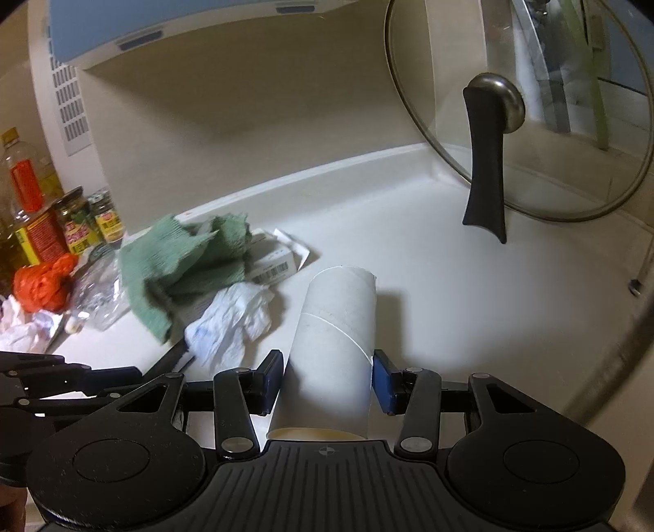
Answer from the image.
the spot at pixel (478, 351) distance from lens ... 193 mm.
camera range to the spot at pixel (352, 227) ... 351 mm.
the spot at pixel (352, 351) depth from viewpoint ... 129 mm.
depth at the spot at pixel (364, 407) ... 113 mm.
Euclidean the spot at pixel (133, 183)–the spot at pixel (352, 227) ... 253 mm.
